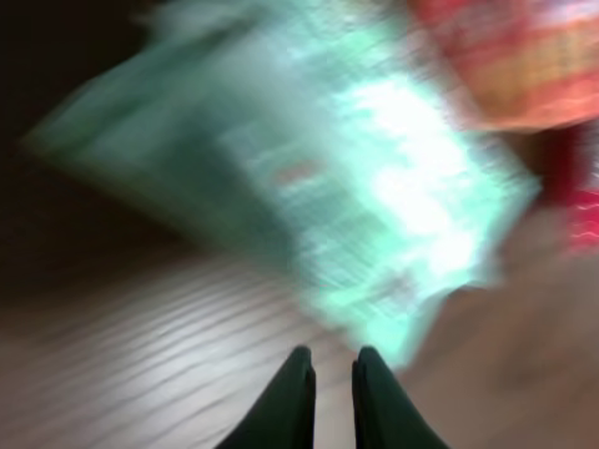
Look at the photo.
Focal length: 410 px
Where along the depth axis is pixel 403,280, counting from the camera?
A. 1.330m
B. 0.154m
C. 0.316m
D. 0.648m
B.
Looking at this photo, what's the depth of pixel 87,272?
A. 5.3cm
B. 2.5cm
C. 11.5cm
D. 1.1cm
C.
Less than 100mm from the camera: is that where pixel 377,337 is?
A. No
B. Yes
A.
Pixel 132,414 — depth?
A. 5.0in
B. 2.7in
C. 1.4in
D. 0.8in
A.
